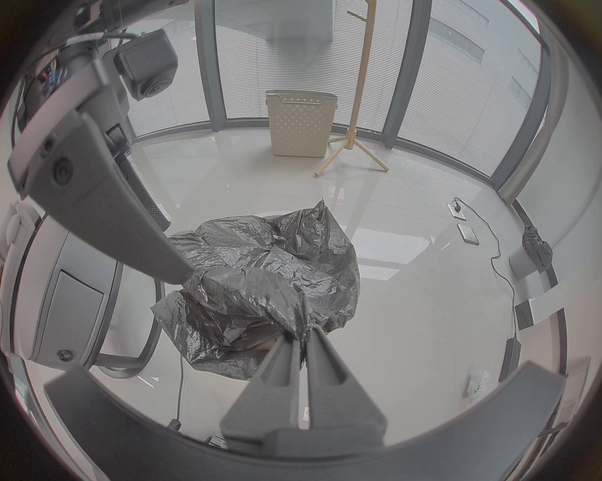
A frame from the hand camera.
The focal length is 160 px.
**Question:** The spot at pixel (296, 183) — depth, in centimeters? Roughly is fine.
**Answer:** 75 cm

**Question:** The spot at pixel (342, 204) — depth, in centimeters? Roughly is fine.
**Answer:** 68 cm

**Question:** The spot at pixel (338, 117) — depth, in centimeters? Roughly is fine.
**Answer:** 112 cm

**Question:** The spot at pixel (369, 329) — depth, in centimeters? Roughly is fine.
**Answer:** 40 cm

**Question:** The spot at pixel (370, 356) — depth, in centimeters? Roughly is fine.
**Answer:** 35 cm

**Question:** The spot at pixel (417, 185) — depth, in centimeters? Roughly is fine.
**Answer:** 82 cm

